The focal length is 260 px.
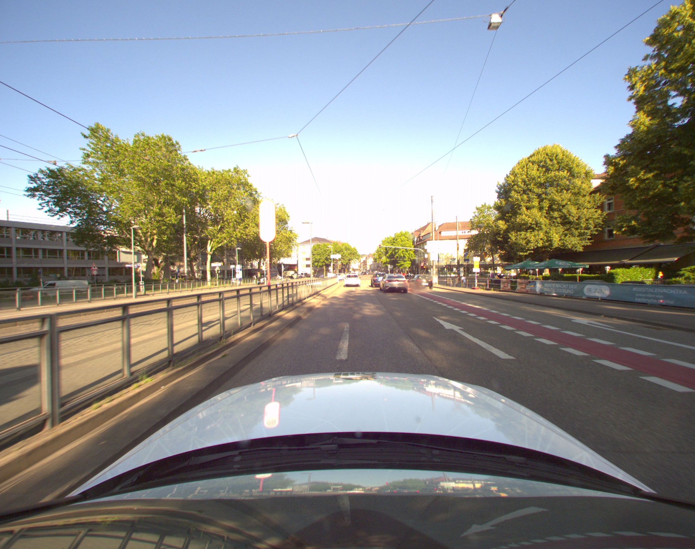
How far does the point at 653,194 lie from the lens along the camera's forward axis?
13.1 metres

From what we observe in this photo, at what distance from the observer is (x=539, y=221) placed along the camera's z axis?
3334 cm

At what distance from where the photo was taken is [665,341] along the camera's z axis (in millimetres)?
5635

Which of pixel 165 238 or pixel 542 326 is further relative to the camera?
pixel 165 238

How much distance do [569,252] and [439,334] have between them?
1758 inches

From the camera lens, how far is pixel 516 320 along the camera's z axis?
8.21 m

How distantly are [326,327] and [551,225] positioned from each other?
125ft

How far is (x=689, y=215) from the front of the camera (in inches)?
442

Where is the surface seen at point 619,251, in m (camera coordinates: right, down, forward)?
(32.46, -2.66, 30.73)

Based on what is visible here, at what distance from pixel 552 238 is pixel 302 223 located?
32122 millimetres

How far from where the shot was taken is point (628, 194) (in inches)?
590

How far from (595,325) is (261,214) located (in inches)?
416

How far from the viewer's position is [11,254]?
4211cm

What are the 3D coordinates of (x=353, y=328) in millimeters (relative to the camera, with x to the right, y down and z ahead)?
(157, 1506, 7310)

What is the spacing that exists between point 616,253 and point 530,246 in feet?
29.9

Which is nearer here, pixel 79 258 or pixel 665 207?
pixel 665 207

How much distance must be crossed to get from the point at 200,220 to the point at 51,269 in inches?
1023

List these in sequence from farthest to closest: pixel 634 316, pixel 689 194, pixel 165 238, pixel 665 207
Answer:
pixel 165 238 → pixel 665 207 → pixel 689 194 → pixel 634 316

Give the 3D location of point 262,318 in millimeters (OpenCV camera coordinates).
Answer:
(-2469, 1258, 7672)

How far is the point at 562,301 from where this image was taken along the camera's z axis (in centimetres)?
1239

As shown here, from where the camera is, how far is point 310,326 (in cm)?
761

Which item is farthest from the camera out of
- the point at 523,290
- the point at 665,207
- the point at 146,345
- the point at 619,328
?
the point at 523,290

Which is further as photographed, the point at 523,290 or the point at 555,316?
the point at 523,290
